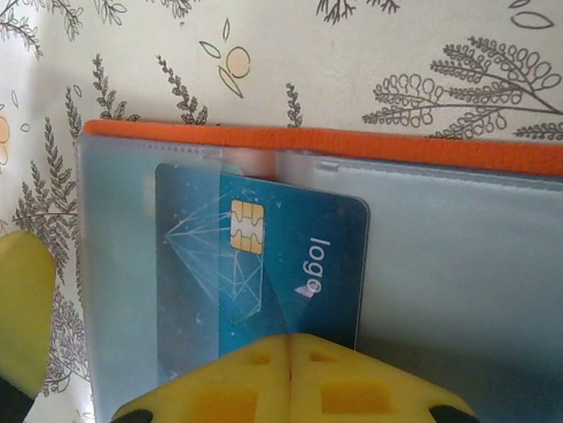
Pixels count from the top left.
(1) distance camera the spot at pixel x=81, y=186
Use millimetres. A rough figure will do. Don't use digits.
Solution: one hundred forty-five millimetres
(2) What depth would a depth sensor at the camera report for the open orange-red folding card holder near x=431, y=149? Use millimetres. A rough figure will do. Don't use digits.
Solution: eighty-one millimetres
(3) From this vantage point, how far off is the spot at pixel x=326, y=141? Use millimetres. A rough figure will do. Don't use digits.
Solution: ninety-three millimetres
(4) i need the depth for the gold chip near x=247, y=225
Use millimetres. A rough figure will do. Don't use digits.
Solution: one hundred one millimetres
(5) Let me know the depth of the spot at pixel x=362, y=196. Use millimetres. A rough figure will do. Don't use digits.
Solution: eighty-six millimetres
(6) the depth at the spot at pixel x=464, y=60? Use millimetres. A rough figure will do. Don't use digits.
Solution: seventy-seven millimetres
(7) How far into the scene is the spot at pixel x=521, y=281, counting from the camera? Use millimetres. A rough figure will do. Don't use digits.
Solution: seventy-five millimetres
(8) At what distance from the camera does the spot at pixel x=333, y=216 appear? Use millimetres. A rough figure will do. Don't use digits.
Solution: ninety millimetres
